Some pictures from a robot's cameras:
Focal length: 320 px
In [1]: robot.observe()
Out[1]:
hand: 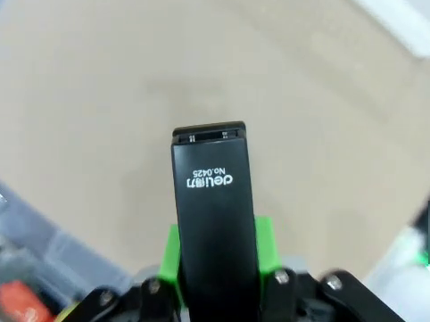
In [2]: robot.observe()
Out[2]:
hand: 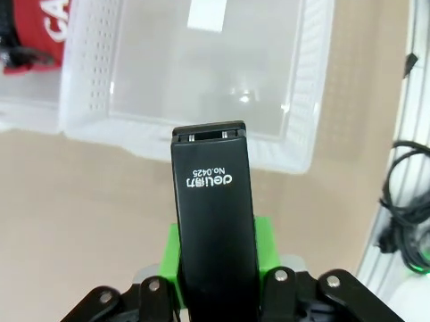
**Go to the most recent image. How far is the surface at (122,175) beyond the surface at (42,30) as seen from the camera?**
10.0 cm

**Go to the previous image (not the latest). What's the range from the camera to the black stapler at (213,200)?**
11.7 cm

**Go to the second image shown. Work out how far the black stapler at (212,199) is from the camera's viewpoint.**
11.5 cm

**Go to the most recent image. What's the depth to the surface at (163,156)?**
26.4 cm

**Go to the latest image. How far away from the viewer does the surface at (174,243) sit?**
13.3 cm

